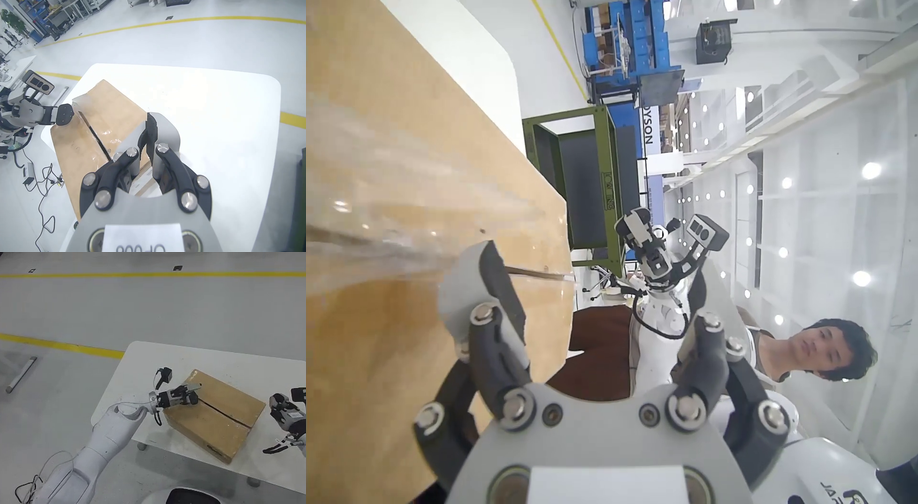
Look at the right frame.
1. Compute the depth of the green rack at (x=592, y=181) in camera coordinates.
4.4 ft
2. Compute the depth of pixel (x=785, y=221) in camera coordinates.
15.0 ft
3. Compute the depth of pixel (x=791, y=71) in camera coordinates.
11.7 ft
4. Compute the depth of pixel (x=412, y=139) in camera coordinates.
0.4 ft
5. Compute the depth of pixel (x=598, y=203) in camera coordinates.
4.5 ft
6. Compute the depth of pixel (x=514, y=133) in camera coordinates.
1.7 ft
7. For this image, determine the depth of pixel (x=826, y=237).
12.4 ft
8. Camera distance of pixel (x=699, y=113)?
19.1 ft
